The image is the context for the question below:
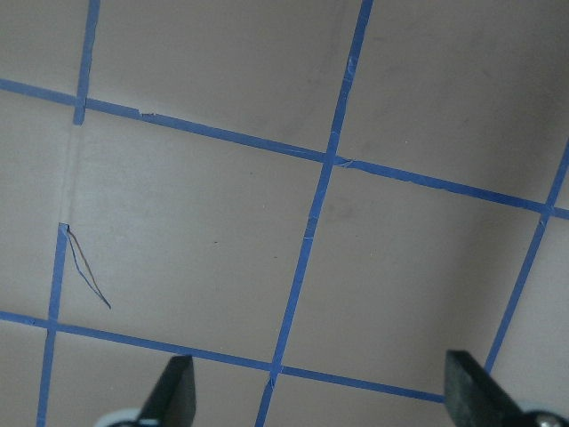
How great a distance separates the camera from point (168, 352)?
1.494 feet

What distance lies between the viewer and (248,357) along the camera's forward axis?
459 mm

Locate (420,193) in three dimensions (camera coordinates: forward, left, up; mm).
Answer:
(424, -138, 21)

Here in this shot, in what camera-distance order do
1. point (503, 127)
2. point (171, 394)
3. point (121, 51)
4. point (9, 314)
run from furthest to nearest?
point (9, 314), point (503, 127), point (121, 51), point (171, 394)

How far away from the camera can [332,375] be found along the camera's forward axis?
468 millimetres

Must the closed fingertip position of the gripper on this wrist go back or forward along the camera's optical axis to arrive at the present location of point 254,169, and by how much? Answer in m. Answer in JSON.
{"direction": "forward", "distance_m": 0.253}

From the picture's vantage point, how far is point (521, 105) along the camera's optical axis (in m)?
0.408

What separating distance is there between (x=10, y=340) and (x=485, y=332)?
0.523 m

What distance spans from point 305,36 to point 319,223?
0.182 m

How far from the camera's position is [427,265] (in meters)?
0.442

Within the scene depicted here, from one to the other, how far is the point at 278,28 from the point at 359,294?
0.918ft

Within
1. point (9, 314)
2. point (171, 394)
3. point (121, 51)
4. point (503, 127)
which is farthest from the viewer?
point (9, 314)

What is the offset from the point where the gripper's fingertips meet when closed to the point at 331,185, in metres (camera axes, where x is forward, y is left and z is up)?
(0.259, -0.034, 0.086)

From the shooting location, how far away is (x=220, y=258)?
1.420ft

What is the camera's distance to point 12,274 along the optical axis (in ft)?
1.410

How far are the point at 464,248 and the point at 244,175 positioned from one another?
0.801ft

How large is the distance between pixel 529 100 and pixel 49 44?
463 mm

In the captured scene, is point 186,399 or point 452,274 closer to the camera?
point 186,399

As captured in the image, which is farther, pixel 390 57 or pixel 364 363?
pixel 364 363

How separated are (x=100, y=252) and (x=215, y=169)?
0.486 feet

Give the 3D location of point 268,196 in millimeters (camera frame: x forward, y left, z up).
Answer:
(420, 18, 18)

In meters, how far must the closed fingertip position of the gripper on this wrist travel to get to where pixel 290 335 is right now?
0.305

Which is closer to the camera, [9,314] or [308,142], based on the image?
[308,142]

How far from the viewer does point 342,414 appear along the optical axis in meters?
0.480

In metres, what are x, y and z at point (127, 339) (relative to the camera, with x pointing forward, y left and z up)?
(0.450, 0.173, -0.137)

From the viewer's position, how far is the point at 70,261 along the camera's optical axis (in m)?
0.429

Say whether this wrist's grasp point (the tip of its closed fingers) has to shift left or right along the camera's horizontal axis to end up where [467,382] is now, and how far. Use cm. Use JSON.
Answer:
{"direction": "right", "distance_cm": 4.4}
